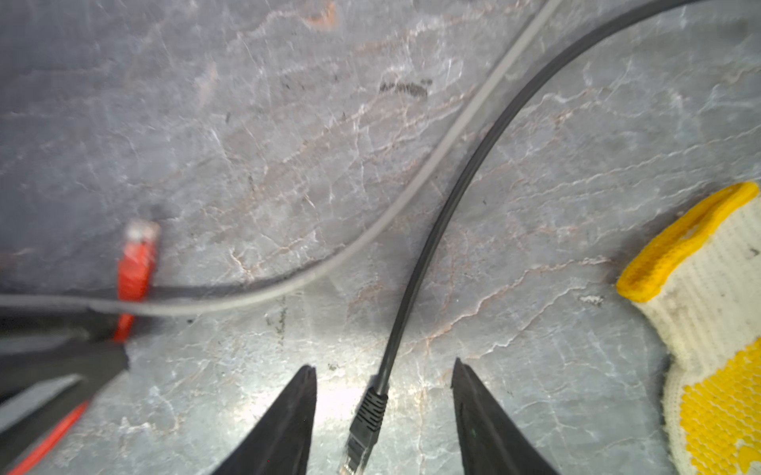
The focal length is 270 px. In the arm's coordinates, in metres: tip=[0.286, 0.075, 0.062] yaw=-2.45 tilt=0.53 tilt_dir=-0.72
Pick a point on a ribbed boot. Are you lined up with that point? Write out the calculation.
Ribbed boot: at (371, 404)
Spot straight below the gripper: (390, 334)
Error right in the image: about -0.011 m
Error up in the image: about -0.035 m
Image right, in the arm's axes = (cos(yaw), sin(yaw)) = (cos(-2.45), sin(-2.45)) = (-0.770, -0.638)
Image up, in the arm's axes = (-sin(yaw), cos(yaw)) = (0.638, -0.770)
Move = error right * image right + error up * image up = -0.011 * (-0.770, -0.638) + (-0.035) * (0.638, -0.770) = (-0.014, 0.034) m
Goal = tip + move = (0.286, 0.075) + (-0.014, 0.034) = (0.272, 0.109) m
Distance to move = sqrt((-0.014)^2 + 0.034^2) = 0.037 m
Lined up (within 0.02 m)? 0.037 >= 0.02, so no
